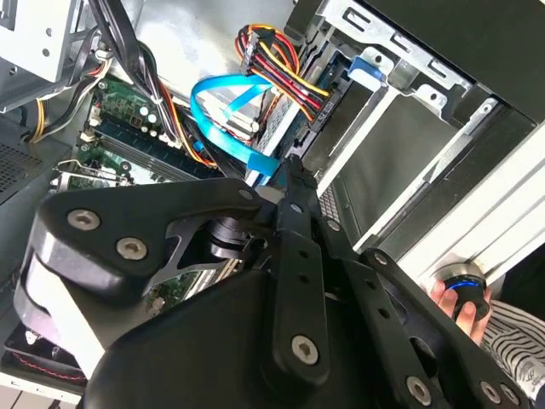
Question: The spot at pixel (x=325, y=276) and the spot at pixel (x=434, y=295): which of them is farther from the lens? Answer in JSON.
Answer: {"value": "spot at pixel (x=434, y=295)"}

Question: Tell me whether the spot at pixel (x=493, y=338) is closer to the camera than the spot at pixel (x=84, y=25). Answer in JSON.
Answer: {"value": false}

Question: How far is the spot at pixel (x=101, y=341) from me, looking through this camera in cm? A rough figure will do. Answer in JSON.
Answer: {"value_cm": 6}

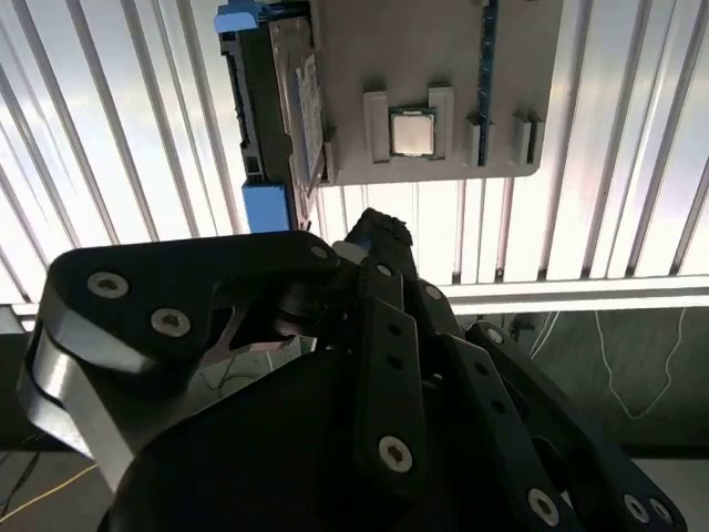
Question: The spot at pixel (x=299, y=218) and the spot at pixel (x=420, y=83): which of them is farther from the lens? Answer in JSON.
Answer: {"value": "spot at pixel (x=420, y=83)"}

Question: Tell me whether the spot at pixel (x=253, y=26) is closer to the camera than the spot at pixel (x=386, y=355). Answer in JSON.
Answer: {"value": false}

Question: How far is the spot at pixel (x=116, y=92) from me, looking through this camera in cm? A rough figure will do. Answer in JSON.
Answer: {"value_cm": 34}

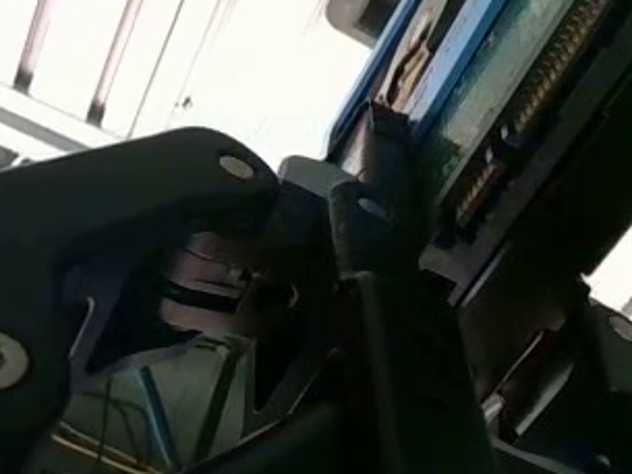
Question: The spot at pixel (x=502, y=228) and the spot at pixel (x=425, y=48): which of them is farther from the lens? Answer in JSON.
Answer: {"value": "spot at pixel (x=425, y=48)"}

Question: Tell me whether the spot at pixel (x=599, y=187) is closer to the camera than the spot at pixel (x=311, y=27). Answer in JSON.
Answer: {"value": true}

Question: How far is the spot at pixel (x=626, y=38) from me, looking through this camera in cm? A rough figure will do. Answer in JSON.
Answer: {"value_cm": 11}

